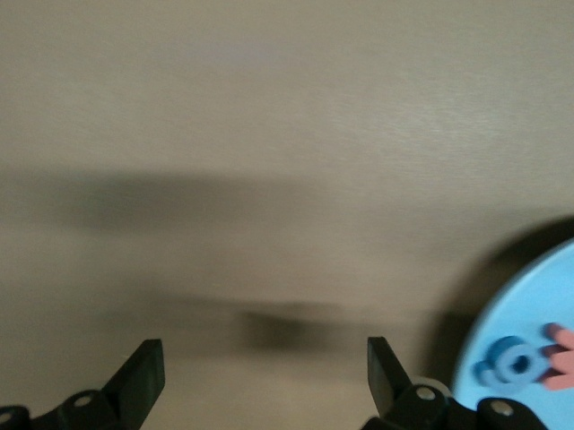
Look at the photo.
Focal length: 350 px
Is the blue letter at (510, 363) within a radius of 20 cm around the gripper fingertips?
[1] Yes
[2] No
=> [1]
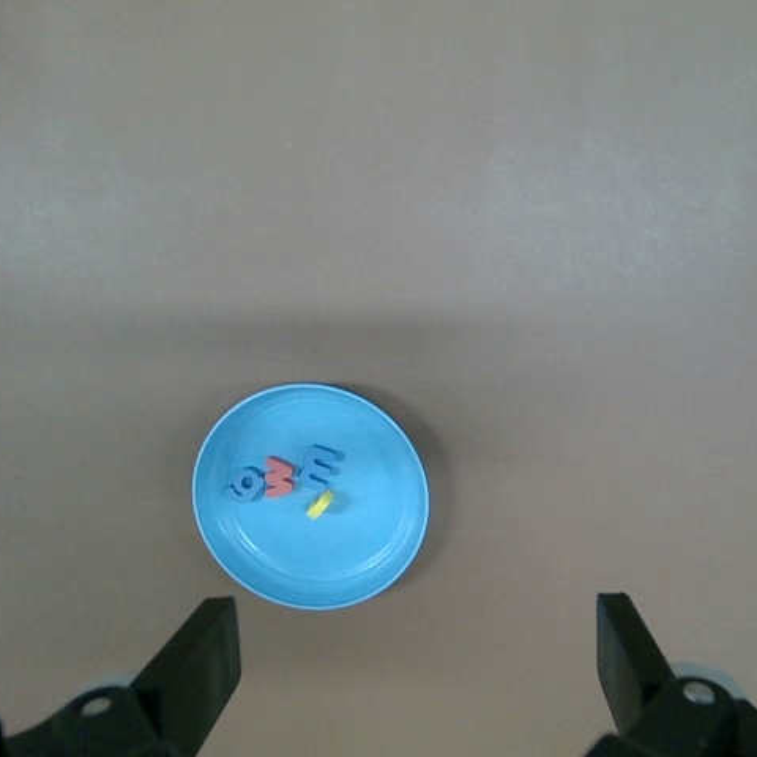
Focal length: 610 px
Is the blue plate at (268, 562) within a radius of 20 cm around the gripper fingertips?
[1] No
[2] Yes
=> [1]
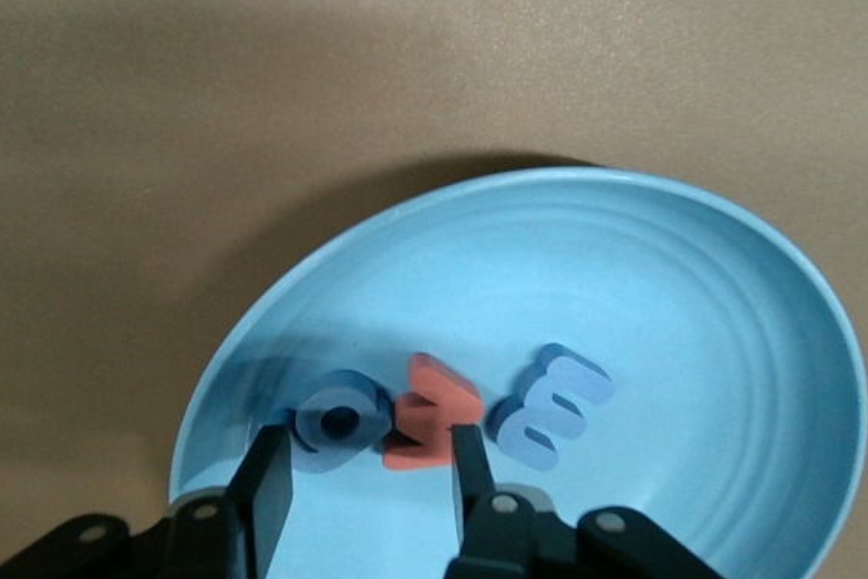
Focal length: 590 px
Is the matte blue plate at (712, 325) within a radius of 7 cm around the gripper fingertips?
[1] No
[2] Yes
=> [1]
